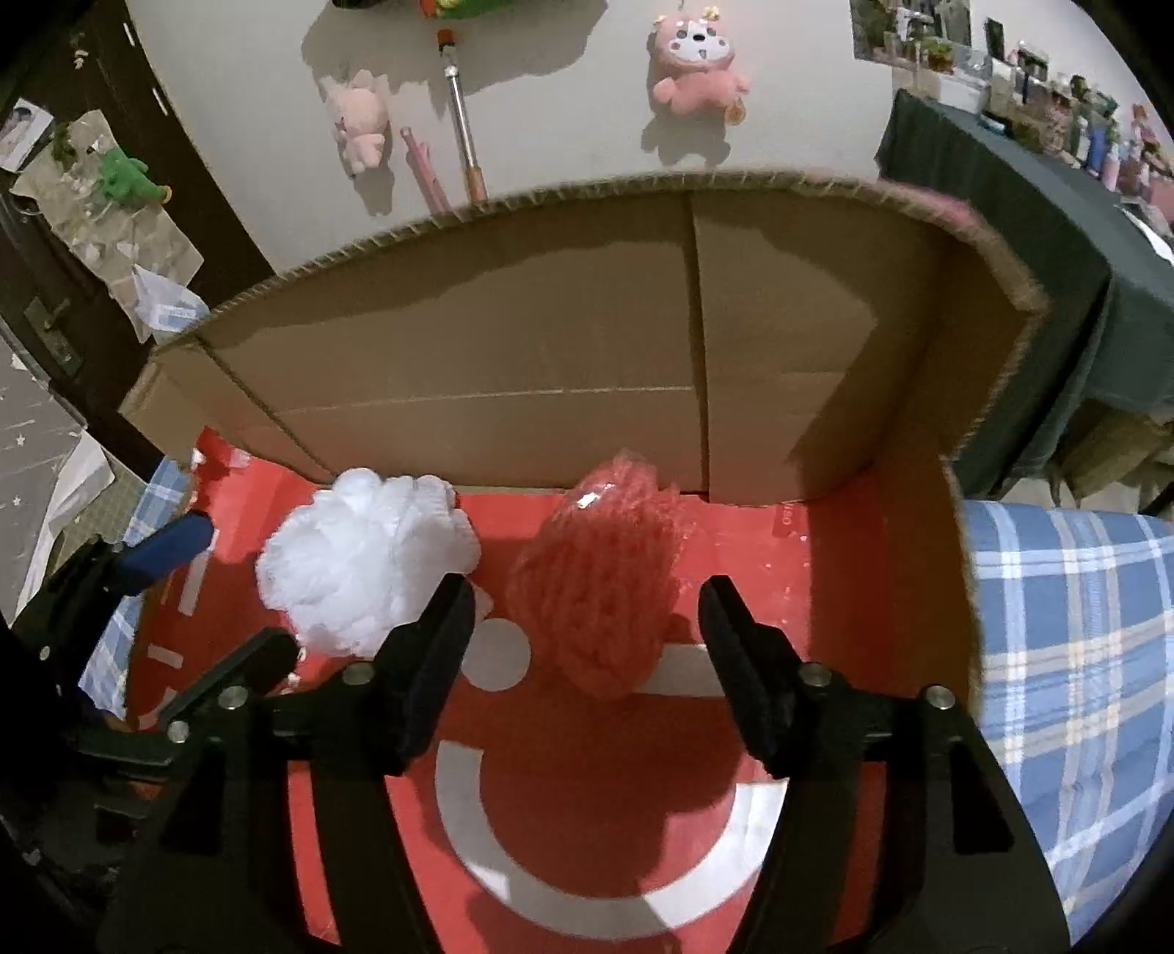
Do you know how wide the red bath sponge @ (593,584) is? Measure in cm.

5.0cm

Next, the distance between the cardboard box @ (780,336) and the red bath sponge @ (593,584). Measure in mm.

89mm

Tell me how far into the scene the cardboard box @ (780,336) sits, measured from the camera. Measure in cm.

10.9cm

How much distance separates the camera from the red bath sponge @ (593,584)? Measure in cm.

13.4cm

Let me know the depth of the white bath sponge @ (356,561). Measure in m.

0.133m

